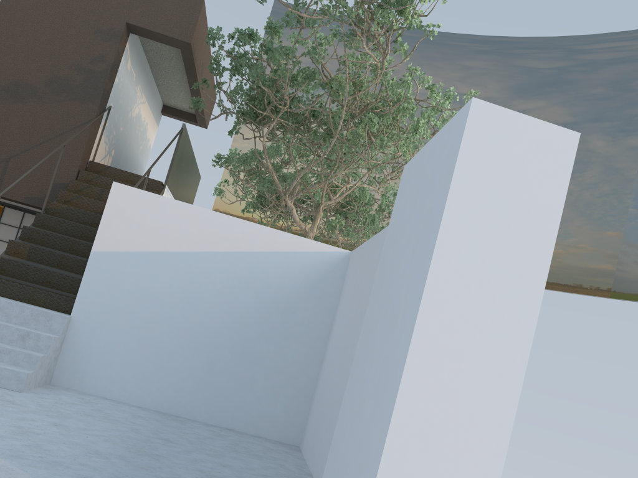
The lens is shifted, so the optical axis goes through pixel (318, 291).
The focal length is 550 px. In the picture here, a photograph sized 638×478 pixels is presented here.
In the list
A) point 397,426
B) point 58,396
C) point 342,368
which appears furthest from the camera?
point 58,396

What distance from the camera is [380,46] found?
6.56m

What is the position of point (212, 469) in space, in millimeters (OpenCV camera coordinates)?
(-805, 1355, 4169)

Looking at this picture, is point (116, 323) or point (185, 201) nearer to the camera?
point (116, 323)

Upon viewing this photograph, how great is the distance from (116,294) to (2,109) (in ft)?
13.4

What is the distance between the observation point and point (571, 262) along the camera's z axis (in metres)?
17.2

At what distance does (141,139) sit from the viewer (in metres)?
10.8

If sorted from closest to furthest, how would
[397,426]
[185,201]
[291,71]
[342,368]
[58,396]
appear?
1. [397,426]
2. [342,368]
3. [58,396]
4. [291,71]
5. [185,201]

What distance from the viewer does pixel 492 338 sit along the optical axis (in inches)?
85.9

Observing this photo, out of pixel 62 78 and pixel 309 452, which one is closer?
pixel 309 452

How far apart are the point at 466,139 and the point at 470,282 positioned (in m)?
0.58

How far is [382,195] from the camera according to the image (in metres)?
14.0

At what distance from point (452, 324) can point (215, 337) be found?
4182 millimetres

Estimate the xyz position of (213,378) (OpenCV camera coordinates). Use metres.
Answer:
(-1.14, 0.94, 5.96)

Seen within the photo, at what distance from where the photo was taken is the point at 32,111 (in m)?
7.95

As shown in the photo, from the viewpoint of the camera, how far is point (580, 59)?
18499 millimetres

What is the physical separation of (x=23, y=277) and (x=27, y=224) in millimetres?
2848

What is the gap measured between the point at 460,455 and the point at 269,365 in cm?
407

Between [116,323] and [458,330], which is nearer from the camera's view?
[458,330]

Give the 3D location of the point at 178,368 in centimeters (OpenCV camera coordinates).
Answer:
(-151, 84, 591)

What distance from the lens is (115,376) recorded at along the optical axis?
5.82 m

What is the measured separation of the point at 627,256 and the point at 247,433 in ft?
47.5

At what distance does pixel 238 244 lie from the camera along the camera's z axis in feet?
20.0
